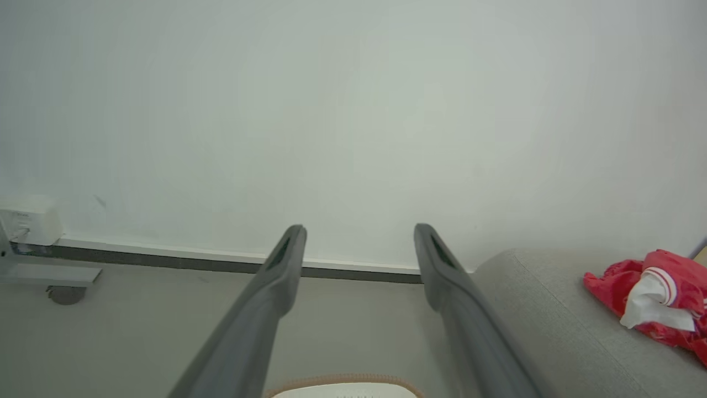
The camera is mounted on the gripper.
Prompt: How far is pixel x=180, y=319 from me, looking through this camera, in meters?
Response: 0.605m

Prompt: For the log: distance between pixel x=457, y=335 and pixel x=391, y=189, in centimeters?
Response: 65.9cm

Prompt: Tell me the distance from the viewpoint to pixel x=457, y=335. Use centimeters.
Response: 7.1cm

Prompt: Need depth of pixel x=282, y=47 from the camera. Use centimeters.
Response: 51.5cm

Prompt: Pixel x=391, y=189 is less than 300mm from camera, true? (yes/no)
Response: No

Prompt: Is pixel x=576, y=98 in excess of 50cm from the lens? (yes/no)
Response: Yes

